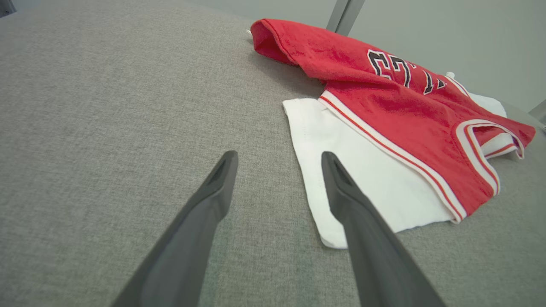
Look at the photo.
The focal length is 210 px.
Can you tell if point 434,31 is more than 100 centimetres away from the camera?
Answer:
No.
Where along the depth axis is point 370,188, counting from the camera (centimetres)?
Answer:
17
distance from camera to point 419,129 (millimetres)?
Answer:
222
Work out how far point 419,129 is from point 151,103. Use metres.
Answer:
0.26
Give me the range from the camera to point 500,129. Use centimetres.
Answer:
24
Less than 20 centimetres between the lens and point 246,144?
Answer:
Yes.
